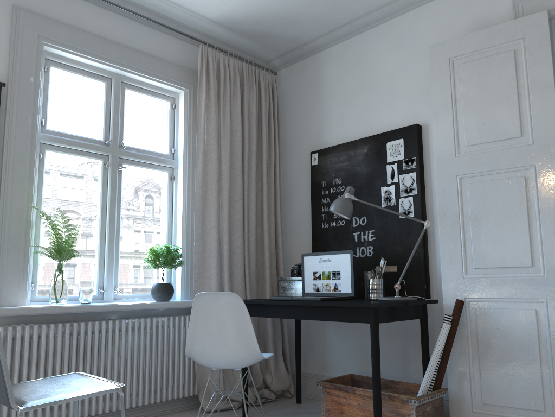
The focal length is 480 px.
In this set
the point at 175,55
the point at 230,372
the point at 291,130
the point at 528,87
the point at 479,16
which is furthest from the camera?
the point at 291,130

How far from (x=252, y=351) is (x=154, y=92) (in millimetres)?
2125

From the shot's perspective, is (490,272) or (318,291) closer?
(490,272)

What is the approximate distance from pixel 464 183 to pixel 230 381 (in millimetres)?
2057

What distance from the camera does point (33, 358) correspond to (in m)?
2.63

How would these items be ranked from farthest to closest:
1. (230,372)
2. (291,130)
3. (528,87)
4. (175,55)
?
(291,130) > (175,55) > (230,372) > (528,87)

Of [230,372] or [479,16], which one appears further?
[230,372]

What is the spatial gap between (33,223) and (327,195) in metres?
2.02

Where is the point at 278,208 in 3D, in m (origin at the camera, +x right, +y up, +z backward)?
(0.01, 0.07, -3.93)

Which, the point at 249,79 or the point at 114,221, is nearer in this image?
the point at 114,221

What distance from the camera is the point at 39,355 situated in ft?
8.80

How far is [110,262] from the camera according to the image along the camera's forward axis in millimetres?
3222

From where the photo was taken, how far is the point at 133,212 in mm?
3435

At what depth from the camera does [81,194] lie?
3181mm

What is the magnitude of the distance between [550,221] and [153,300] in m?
2.55

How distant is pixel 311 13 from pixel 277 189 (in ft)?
4.45

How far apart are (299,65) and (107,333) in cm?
262

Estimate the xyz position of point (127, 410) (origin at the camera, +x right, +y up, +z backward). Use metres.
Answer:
(-0.97, -1.24, -3.09)

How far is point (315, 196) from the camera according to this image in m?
3.77

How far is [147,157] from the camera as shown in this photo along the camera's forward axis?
3.50m

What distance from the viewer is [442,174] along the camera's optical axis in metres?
2.91

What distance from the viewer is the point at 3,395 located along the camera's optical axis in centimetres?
170

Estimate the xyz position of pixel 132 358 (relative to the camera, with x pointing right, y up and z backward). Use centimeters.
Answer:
(-93, -90, -307)
